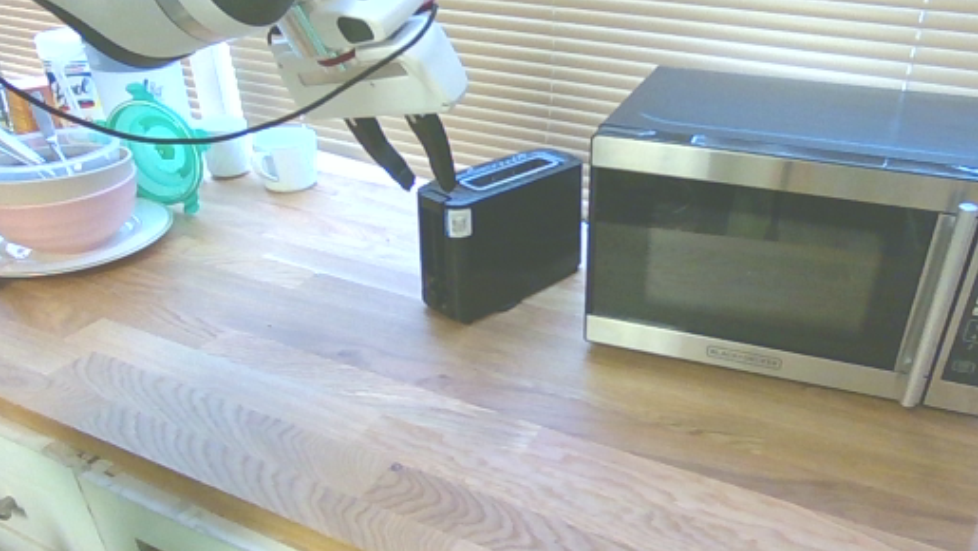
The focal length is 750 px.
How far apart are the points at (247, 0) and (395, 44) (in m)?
0.124
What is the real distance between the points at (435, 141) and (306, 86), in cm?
13.7
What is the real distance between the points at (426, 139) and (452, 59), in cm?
9.1
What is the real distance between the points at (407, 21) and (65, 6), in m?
0.240
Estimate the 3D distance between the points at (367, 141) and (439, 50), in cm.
16.1
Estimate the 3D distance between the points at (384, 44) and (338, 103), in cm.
12.3
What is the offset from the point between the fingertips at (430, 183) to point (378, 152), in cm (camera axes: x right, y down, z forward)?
-4.9, -2.8, -1.7
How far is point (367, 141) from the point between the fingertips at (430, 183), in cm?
7.4
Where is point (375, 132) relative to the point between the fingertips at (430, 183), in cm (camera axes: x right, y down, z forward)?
-5.0, -4.7, -2.7
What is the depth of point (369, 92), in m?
0.676
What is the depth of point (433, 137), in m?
0.696
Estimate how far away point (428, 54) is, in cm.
61.5
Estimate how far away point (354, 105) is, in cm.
70.0
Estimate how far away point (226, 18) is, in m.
0.517
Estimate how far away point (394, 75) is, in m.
0.643
